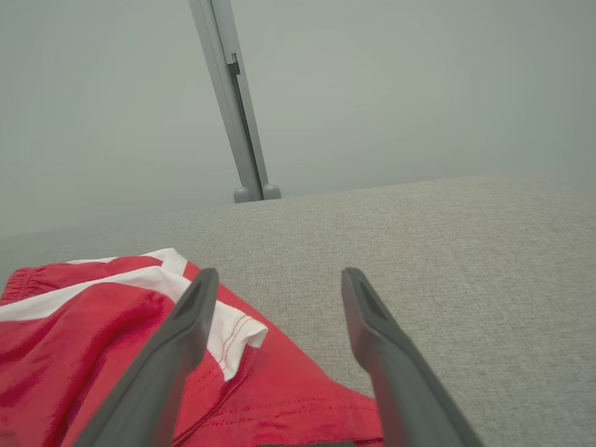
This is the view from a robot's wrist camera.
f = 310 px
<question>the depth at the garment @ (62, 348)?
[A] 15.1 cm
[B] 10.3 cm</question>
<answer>[A] 15.1 cm</answer>
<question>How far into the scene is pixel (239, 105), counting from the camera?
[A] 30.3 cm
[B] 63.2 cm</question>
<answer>[B] 63.2 cm</answer>
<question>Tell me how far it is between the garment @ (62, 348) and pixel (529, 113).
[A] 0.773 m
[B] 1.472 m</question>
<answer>[A] 0.773 m</answer>
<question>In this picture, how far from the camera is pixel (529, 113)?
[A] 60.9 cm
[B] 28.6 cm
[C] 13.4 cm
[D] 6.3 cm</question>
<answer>[A] 60.9 cm</answer>
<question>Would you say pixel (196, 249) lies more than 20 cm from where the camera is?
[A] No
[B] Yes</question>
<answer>[B] Yes</answer>
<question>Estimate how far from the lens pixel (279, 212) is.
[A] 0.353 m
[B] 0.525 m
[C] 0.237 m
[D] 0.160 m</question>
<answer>[A] 0.353 m</answer>
